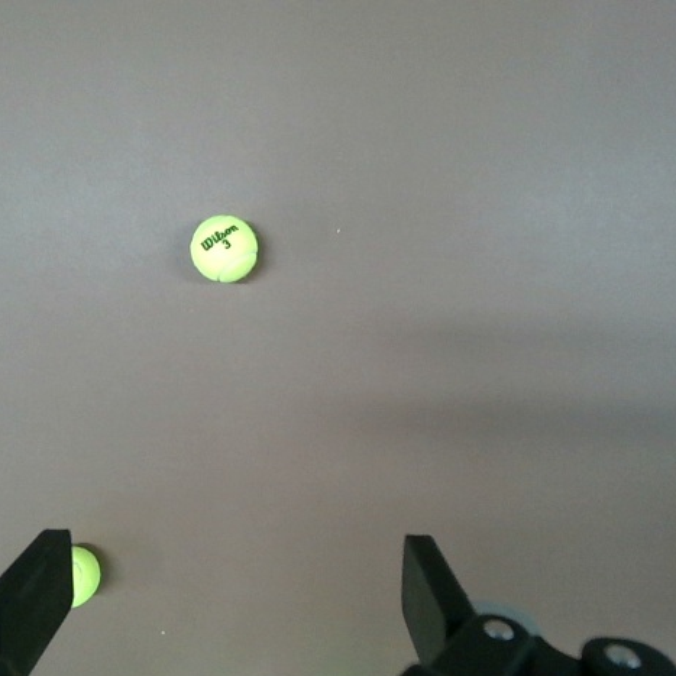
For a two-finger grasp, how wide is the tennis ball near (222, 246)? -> Maybe 6.7 centimetres.
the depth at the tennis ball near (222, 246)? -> Somewhere near 55.6 centimetres.
